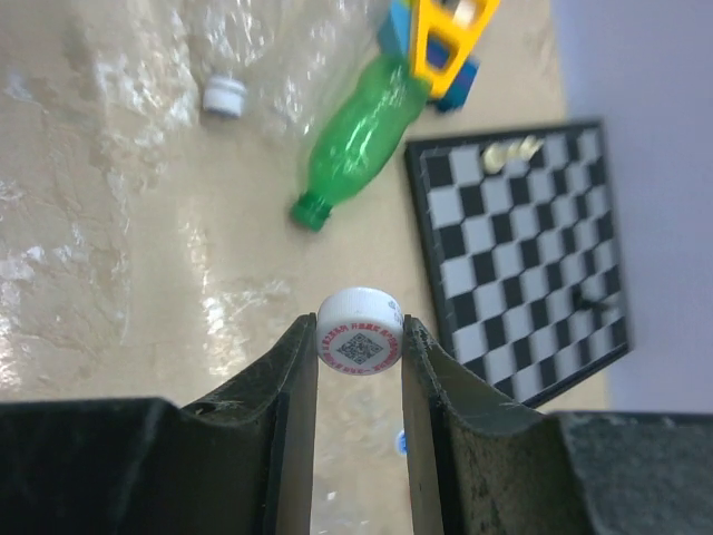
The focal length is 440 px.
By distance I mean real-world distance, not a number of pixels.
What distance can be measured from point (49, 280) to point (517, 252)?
427mm

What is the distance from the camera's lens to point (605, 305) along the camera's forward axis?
56.3cm

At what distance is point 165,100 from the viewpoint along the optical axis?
0.331 metres

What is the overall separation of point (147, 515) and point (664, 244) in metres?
0.629

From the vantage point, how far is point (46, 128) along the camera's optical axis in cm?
29.5

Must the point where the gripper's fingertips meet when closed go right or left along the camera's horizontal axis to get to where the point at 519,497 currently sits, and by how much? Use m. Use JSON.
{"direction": "right", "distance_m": 0.016}

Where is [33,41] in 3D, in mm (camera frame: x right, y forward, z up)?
(-223, 292, 156)

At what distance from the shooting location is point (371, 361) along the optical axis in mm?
144

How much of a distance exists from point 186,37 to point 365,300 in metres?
0.310

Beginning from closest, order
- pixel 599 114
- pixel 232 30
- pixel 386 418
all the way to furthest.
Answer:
pixel 232 30, pixel 386 418, pixel 599 114

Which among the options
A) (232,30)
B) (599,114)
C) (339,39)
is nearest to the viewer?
(232,30)

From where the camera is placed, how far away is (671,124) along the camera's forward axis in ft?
1.615

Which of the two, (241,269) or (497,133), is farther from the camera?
(497,133)

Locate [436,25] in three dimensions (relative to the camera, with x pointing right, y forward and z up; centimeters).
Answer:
(6.3, 38.6, 22.1)

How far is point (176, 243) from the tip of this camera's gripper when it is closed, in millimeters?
239

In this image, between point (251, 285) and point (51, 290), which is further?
point (251, 285)

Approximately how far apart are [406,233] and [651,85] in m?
0.345

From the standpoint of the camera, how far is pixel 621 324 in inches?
22.95

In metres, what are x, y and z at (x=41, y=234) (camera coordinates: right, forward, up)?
(-0.221, 0.295, 0.027)

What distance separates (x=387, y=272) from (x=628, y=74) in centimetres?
38.6

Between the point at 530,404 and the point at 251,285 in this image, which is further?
the point at 530,404

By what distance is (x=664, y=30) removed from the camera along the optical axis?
474 mm

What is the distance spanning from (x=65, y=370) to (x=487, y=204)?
0.398 m

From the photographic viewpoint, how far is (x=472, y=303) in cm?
45.2

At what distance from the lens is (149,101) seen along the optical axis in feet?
1.068

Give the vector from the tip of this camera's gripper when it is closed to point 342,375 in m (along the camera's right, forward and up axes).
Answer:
(-0.020, 0.256, -0.075)

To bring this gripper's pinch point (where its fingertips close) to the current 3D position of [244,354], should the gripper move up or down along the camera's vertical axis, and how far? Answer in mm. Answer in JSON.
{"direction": "down", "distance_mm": 49}
